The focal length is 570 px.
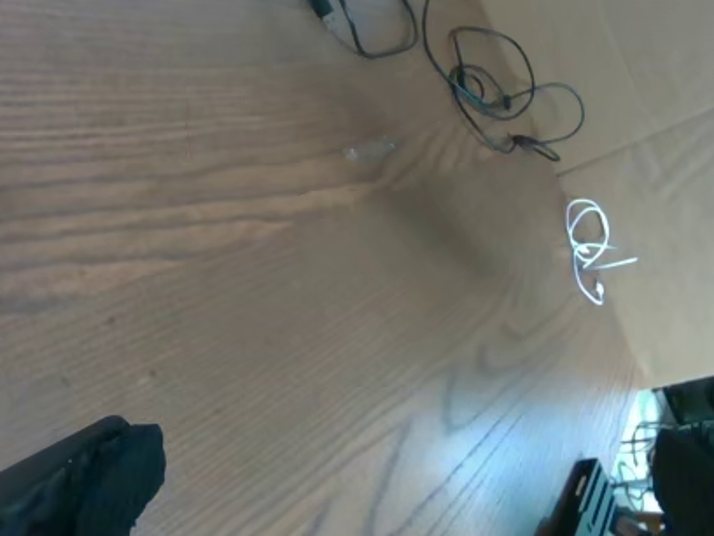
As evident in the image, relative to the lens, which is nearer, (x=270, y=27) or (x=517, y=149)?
(x=270, y=27)

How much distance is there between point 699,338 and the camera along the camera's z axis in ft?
2.890

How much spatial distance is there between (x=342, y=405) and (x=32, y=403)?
0.655 ft

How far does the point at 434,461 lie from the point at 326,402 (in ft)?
0.411

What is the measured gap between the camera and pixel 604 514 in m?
0.609

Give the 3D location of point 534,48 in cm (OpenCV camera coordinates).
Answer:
(28.9, -35.7, 88.8)

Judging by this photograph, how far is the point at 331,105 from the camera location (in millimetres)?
520

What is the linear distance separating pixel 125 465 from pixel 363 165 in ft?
1.489

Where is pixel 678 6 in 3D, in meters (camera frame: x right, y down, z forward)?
(0.461, -0.377, 0.760)

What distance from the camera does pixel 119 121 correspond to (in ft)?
1.162

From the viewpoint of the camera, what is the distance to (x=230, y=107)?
1.393ft

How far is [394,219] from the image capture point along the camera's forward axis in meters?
0.538

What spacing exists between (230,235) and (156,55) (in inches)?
5.13

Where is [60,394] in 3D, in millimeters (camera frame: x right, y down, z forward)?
(-140, 60, 285)

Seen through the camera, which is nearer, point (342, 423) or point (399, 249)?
point (342, 423)

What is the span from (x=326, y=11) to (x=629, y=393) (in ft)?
2.344

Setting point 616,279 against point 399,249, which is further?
point 616,279

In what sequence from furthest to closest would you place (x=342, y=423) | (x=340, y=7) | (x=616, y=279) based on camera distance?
1. (x=616, y=279)
2. (x=340, y=7)
3. (x=342, y=423)

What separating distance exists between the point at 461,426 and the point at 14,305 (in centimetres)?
36.4

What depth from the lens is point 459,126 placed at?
707 millimetres

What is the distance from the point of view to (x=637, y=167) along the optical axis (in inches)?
33.67

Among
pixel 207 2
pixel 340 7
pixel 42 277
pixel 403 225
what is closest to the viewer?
pixel 42 277

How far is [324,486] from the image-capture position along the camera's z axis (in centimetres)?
38.2
